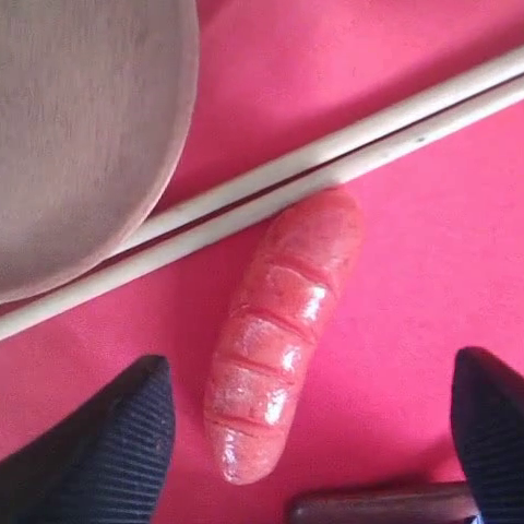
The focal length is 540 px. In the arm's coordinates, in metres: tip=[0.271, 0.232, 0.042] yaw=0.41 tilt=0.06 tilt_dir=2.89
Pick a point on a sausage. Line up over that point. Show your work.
Sausage: pixel (274, 328)
Spot straight below the gripper: (314, 324)
Error right in the picture ≈ -0.011 m
Error up in the picture ≈ -0.001 m
Picture right, in the arm's axes = (cos(yaw), sin(yaw)) = (cos(0.41), sin(0.41)) = (0.917, 0.399)
Picture up, in the arm's axes = (-sin(yaw), cos(yaw)) = (-0.399, 0.917)
Move = error right * picture right + error up * picture up = -0.011 * (0.917, 0.399) + (-0.001) * (-0.399, 0.917) = (-0.010, -0.005) m
New position = tip + move = (0.271, 0.232) + (-0.010, -0.005) = (0.261, 0.227) m
Distance to move = sqrt((-0.010)^2 + (-0.005)^2) = 0.011 m
Already lined up (within 0.02 m)? 0.011 < 0.02, so yes
